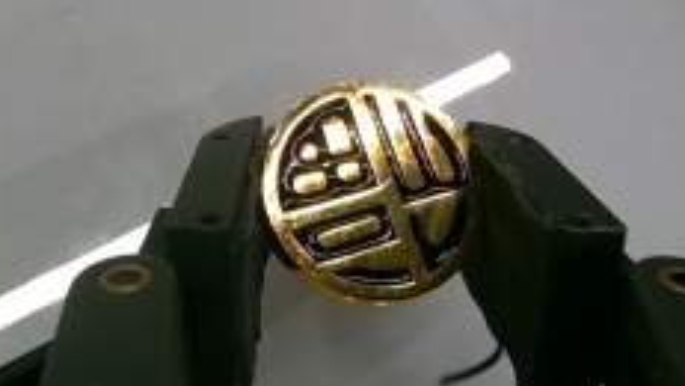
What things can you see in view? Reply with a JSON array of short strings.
["round gold-and-black object", "black gripper jaws", "white stripe", "grey surface", "thin black cord"]
Measure the width of the round gold-and-black knob at pixel <366, 191> from the image.
around 2.9 cm
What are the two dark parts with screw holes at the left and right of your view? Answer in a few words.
Your gripper's jaws
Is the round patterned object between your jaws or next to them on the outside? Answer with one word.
Between
